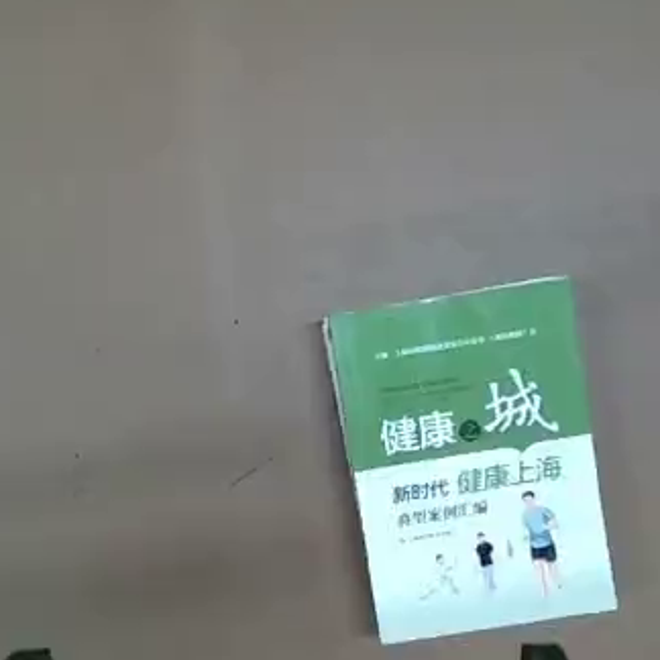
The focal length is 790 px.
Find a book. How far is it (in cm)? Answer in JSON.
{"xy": [461, 390], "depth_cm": 55.7}
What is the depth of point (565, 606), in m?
0.57
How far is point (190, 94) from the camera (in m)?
0.59
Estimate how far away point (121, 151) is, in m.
0.59
